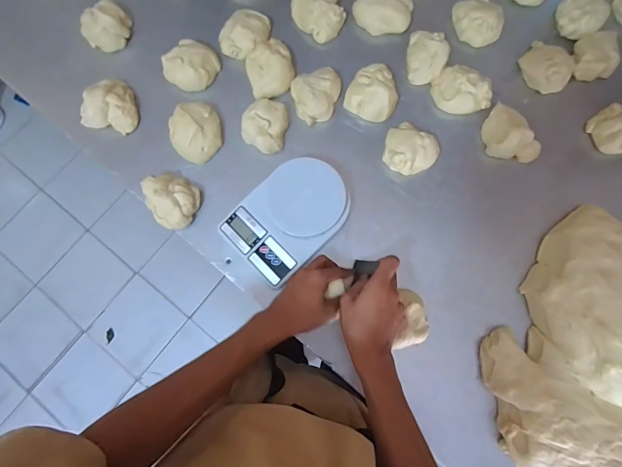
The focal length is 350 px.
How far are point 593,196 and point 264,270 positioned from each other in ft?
2.063

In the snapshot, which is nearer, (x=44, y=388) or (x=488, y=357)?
(x=488, y=357)

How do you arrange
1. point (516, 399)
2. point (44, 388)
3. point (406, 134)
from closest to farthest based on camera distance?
point (516, 399)
point (406, 134)
point (44, 388)

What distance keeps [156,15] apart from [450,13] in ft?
1.981

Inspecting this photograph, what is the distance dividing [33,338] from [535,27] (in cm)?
203.0

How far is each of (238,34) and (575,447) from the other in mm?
855

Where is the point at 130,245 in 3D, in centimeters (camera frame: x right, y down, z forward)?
(-79.3, 4.8, 159.3)

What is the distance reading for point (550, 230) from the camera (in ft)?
1.973

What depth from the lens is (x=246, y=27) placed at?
0.651m

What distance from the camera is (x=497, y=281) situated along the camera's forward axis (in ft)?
1.964

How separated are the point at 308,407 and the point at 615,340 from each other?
44.3cm

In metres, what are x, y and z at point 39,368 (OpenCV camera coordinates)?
(-1.104, 0.547, 1.517)

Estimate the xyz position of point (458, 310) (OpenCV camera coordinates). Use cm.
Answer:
(25.7, 13.2, 60.6)

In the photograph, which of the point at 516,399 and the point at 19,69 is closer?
the point at 516,399

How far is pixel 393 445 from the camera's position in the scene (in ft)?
1.335

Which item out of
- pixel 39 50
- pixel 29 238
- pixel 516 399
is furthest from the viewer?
pixel 29 238

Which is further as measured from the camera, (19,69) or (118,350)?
(118,350)

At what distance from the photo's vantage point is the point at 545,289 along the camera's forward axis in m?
0.542

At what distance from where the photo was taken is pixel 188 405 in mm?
423

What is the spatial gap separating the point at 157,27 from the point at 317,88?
1.231 ft

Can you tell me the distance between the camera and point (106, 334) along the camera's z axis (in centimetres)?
152.2

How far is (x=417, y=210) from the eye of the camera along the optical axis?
25.04 inches

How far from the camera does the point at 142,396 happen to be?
16.16 inches
